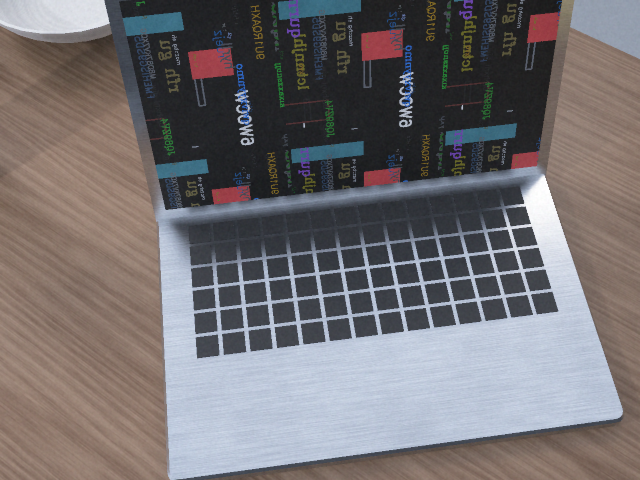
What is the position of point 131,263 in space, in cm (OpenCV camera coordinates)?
(-14.6, 1.8, 65.0)

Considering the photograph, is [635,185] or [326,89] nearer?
[326,89]

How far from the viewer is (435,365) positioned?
1.943 ft

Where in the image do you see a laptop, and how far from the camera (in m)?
(357, 229), 0.649 m

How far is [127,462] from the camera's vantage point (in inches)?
22.47

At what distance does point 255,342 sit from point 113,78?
11.63 inches

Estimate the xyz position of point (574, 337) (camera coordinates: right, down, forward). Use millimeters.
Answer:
(182, 70, 602)

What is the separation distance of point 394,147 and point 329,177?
55 mm

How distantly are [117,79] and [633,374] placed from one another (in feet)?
1.611

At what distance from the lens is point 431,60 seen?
23.35 inches

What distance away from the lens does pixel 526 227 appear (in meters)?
0.649

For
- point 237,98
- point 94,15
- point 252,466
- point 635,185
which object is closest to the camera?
point 252,466

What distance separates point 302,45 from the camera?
1.879 ft

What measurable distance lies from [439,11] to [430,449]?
295 mm

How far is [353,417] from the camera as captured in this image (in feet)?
1.881

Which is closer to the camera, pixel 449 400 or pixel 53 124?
pixel 449 400

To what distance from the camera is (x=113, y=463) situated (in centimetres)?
57.1

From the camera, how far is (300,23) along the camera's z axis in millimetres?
562
